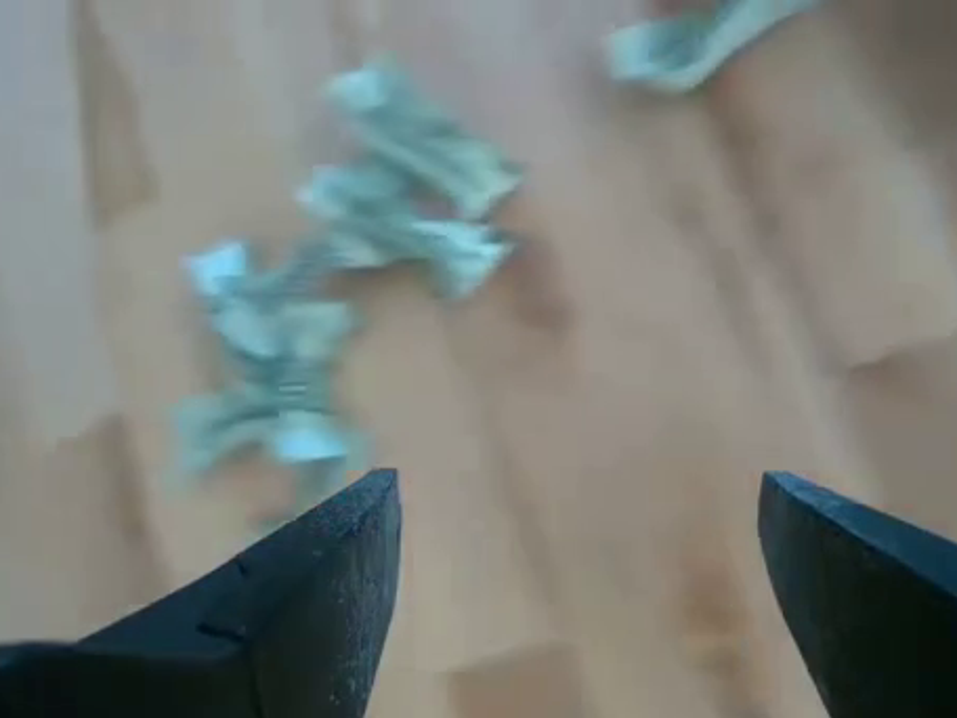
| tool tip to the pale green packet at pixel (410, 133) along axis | 13.0 cm. |
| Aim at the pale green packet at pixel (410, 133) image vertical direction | Up. |
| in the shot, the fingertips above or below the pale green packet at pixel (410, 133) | Below. |
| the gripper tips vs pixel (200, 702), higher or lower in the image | Higher. |
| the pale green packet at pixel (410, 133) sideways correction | 4.7 cm left. |
